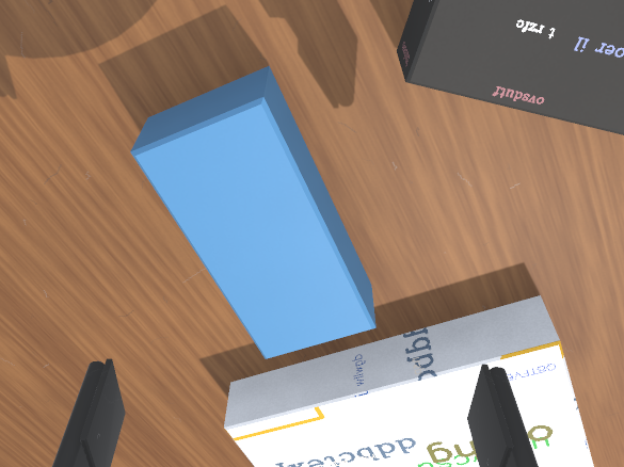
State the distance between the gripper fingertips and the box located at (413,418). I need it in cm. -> 9.3 centimeters
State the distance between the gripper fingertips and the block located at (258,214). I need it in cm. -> 5.2 centimeters
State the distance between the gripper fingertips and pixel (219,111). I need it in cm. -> 7.2 centimeters
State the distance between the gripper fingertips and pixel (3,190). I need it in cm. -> 12.0 centimeters
